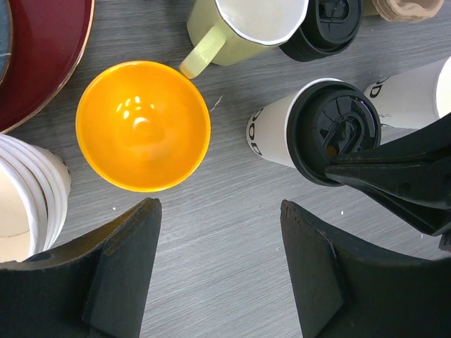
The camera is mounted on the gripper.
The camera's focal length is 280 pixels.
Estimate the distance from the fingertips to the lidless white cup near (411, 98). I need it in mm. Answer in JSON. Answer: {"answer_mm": 289}
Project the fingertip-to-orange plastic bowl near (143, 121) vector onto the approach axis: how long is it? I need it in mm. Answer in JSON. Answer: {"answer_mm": 125}
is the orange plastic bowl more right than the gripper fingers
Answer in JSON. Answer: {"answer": false}
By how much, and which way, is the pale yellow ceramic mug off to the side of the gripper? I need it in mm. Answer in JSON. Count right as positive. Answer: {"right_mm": 8}
